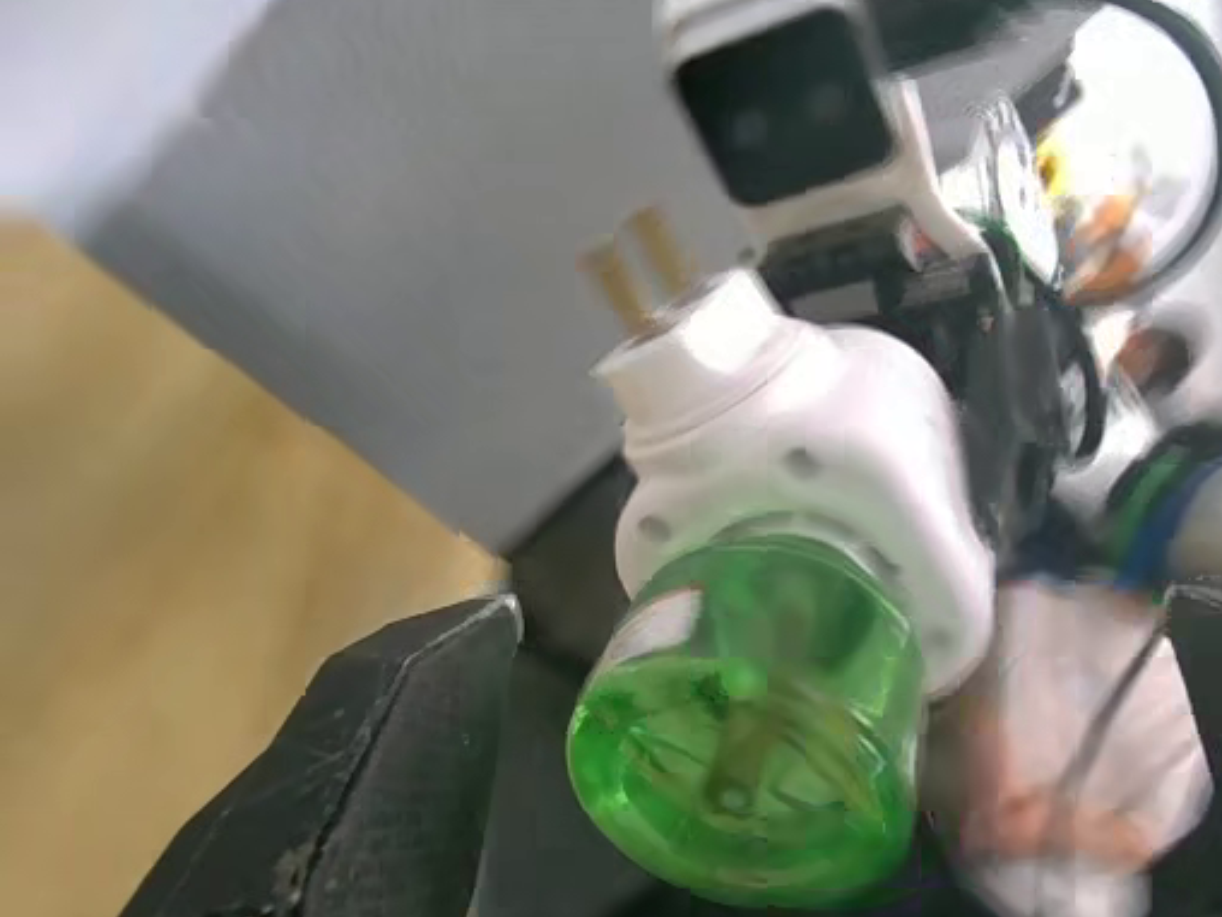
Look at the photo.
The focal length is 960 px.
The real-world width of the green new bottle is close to 4cm.
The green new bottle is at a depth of 10cm.
